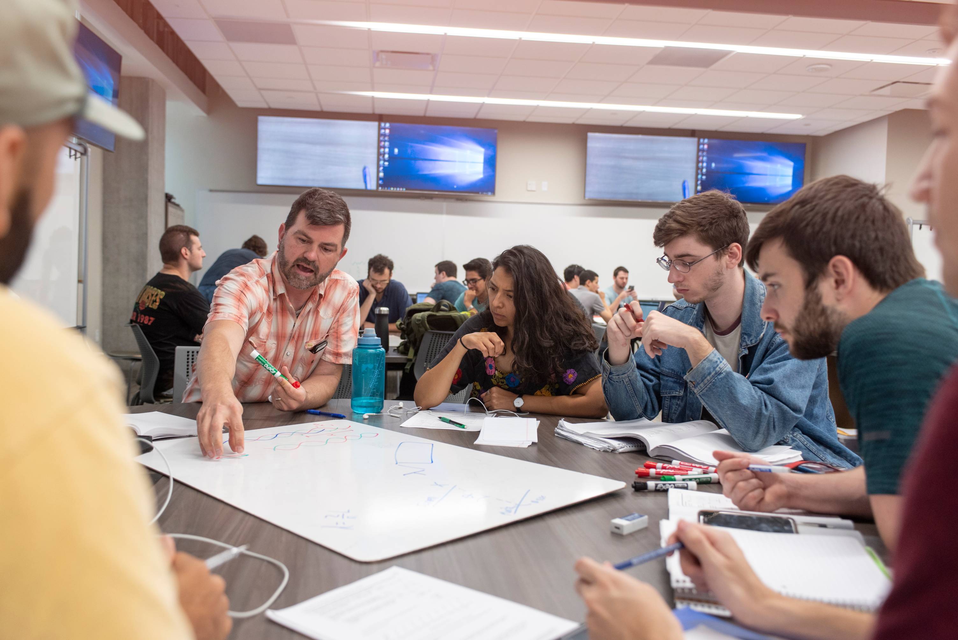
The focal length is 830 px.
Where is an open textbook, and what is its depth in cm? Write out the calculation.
Location: (667, 440)
Opposite edges: (556, 428), (801, 453)
Apparent span = sqrt((801 - 556)**2 + (453 - 428)**2) = 246 px
Physical span ~ 51.3 cm
Depth = focal length * physical span / apparent span = 830 * 51.3 / 246 = 173.1 cm
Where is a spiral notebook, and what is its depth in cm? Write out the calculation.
Location: (795, 570)
Opposite edges: (667, 564), (887, 578)
Apparent span = sqrt((887 - 667)**2 + (578 - 564)**2) = 220 px
Physical span ~ 28.5 cm
Depth = focal length * physical span / apparent span = 830 * 28.5 / 220 = 107.5 cm
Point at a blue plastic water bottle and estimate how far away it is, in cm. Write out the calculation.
Location: (369, 374)
Opposite edges: (367, 412), (370, 331)
Apparent span = sqrt((370 - 367)**2 + (412 - 331)**2) = 81 px
Physical span ~ 19.5 cm
Depth = focal length * physical span / apparent span = 830 * 19.5 / 81 = 199.8 cm
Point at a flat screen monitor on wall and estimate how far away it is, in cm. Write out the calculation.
Location: (98, 82)
Opposite edges: (91, 31), (103, 148)
Apparent span = sqrt((103 - 91)**2 + (148 - 31)**2) = 118 px
Physical span ~ 58.7 cm
Depth = focal length * physical span / apparent span = 830 * 58.7 / 118 = 412.9 cm
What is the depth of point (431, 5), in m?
4.323
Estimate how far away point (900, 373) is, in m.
1.040
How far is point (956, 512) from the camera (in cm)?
71.6
